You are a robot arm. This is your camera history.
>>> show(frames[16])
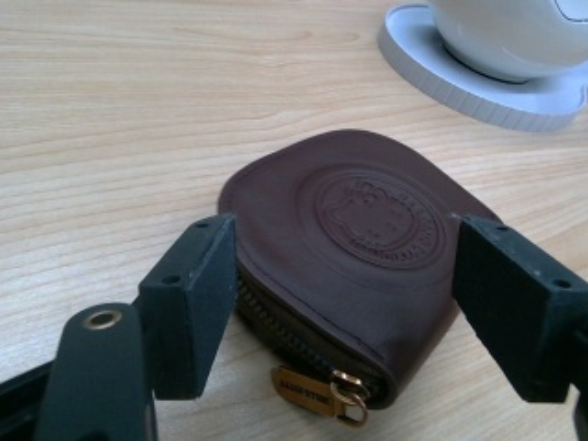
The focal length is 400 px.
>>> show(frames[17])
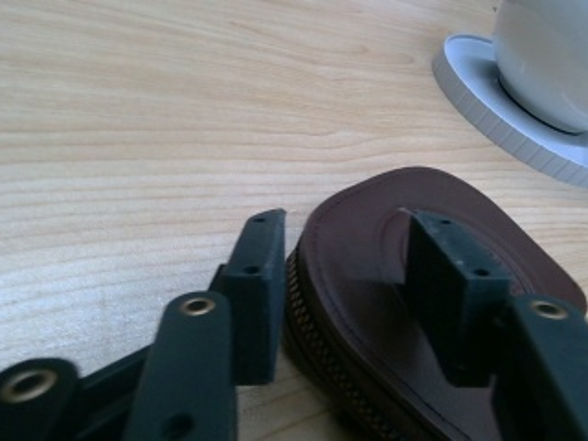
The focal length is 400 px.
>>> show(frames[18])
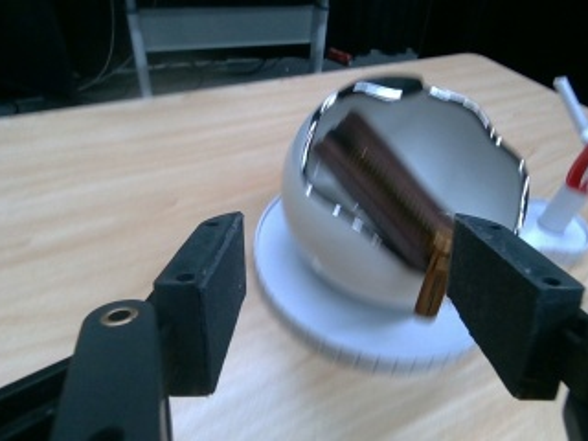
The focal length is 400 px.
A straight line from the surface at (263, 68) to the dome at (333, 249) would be 206.3 centimeters long.
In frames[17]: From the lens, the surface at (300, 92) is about 21.5 centimeters away.
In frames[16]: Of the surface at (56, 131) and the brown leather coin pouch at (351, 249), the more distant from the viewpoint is the surface at (56, 131).
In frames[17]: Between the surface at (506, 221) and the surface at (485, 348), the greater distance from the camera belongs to the surface at (506, 221).
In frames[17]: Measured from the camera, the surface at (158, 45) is 19.8 centimeters away.
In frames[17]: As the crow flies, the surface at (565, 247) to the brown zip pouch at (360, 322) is 16.8 centimeters.
